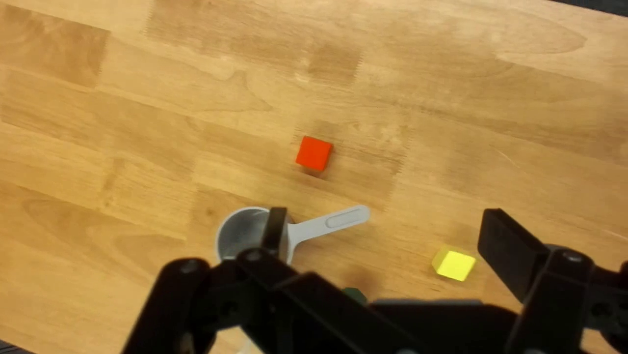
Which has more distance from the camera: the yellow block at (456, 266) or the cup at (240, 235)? Between the cup at (240, 235) and the yellow block at (456, 266), the more distant from the lens is the cup.
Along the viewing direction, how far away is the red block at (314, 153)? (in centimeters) From the viewpoint of this photo, the red block at (314, 153) is 40.1 cm away.
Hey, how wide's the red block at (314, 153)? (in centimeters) The span of the red block at (314, 153) from edge to edge is 3.3 cm.
